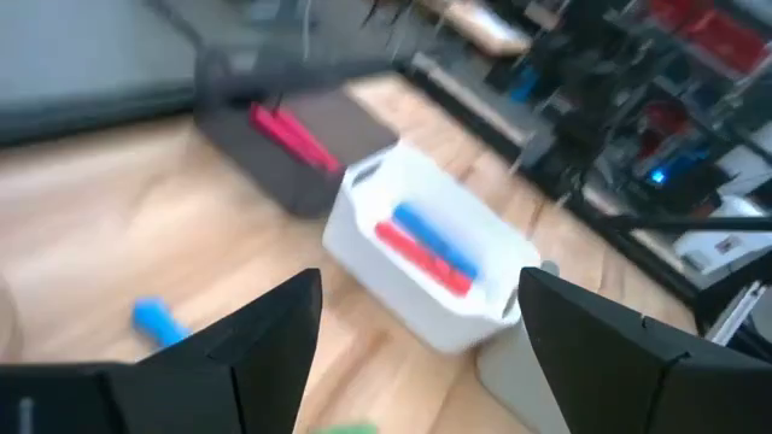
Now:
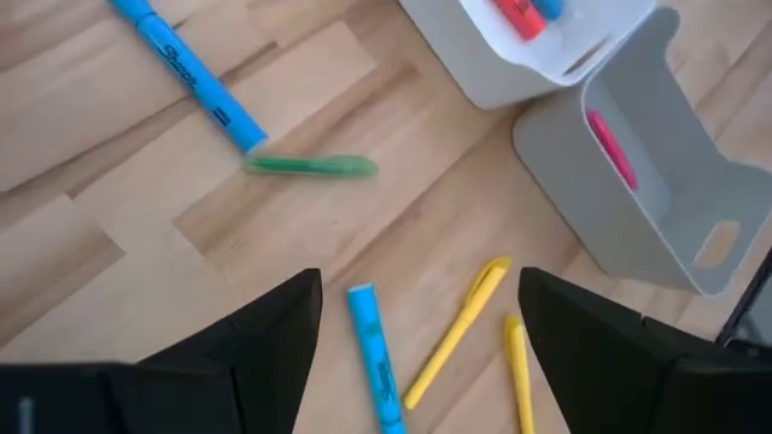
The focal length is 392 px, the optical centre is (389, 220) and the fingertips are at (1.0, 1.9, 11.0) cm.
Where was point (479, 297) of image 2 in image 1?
out of view
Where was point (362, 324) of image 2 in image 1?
out of view
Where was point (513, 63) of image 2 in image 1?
[460, 314]
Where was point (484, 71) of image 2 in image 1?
[443, 325]
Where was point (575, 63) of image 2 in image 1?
[506, 307]
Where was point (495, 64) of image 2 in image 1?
[447, 317]
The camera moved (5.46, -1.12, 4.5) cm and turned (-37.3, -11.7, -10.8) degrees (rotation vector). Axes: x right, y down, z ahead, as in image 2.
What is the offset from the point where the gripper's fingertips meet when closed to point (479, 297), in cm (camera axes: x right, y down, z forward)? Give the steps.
In image 1: out of view, so can't triangulate
Estimated depth ≈ 29.6 cm
Right of the camera = (x - centre x) × depth / focal length = (479 - 389) × 29.6 / 392 = 6.8 cm
Down from the camera = (y - centre y) × depth / focal length = (297 - 220) × 29.6 / 392 = 5.8 cm
Offset = (right, down, depth) - fingertips = (6.8, 5.8, 29.6) - (1.0, 1.9, 11.0) = (5.8, 3.9, 18.6) cm
Between the fingers? no
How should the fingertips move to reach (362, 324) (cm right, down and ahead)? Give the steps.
In image 1: out of view, so can't triangulate
Estimated depth ≈ 25.7 cm
Right of the camera = (x - centre x) × depth / focal length = (362 - 389) × 25.7 / 392 = -1.8 cm
Down from the camera = (y - centre y) × depth / focal length = (324 - 220) × 25.7 / 392 = 6.8 cm
Offset = (right, down, depth) - fingertips = (-1.8, 6.8, 25.7) - (1.0, 1.9, 11.0) = (-2.8, 4.9, 14.7) cm
Between the fingers? no
